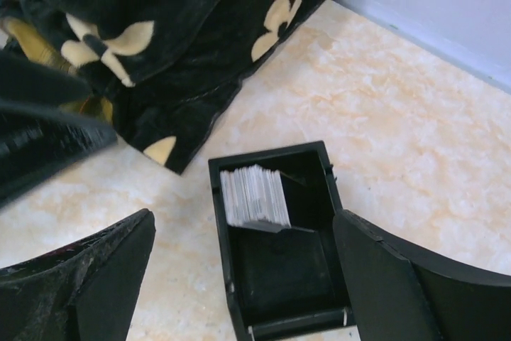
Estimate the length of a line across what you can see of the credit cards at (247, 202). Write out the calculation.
Real size ≈ 5.8 cm
Edge pixels: (224, 206), (285, 196)
Apparent size = √((285 - 224)² + (206 - 196)²) = 62 px
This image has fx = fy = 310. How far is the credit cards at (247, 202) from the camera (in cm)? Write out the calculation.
Distance = focal length × real size / apparent size = 310 × 5.8 / 62 = 29.0 cm
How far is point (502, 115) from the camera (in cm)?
41.7
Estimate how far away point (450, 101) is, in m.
0.42
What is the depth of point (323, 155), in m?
0.31
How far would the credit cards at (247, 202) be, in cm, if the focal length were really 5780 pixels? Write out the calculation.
Distance = focal length × real size / apparent size = 5780 × 5.8 / 62 = 540.7 cm
